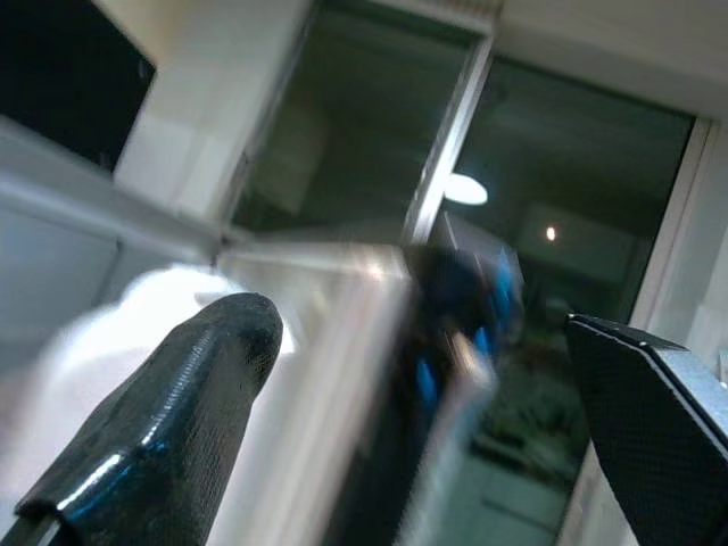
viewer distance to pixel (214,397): 6.8 cm
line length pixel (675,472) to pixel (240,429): 7.2 cm
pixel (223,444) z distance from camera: 7.4 cm
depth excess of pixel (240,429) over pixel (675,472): 2.1 cm
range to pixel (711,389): 6.7 cm
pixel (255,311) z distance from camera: 9.3 cm
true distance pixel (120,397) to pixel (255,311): 3.5 cm
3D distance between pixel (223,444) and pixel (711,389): 7.5 cm
